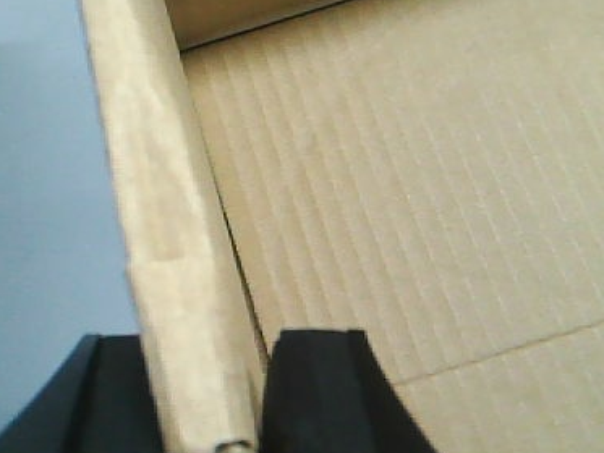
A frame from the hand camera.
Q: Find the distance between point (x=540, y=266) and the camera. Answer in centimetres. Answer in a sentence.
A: The estimated depth of point (x=540, y=266) from the camera is 30.7cm.
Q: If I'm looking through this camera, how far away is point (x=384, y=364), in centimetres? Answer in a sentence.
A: In camera coordinates, point (x=384, y=364) has a depth of 29.0cm.
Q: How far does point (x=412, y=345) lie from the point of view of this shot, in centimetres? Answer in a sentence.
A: Point (x=412, y=345) appears at a camera distance of 29.5cm.
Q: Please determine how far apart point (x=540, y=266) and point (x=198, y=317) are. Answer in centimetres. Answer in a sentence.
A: The direct distance between point (x=540, y=266) and point (x=198, y=317) works out to 23.2cm.
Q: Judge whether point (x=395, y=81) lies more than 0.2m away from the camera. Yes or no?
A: Yes
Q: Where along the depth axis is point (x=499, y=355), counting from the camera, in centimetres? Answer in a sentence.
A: In this image, the depth of point (x=499, y=355) is roughly 29.7cm.
